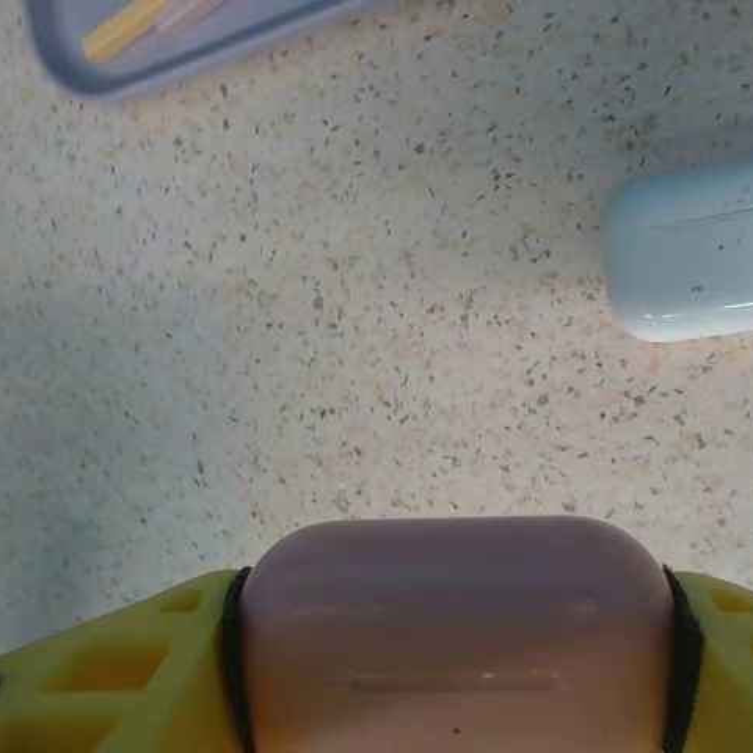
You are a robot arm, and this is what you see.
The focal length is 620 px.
- the white charging case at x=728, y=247 L/R of the fingertips: right
- gripper approach distance the white charging case: 8.4 centimetres
- Up/down to aim the jaws at the white charging case (camera frame): up
